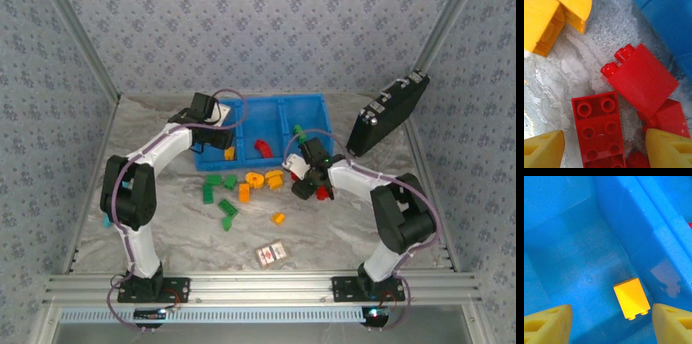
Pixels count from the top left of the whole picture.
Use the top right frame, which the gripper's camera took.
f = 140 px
Tell me the sideways offset of the upturned red brick at x=599, y=134 relative to the end effector. [cm] Answer in JSON. Use signs: + is right. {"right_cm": -0.4}
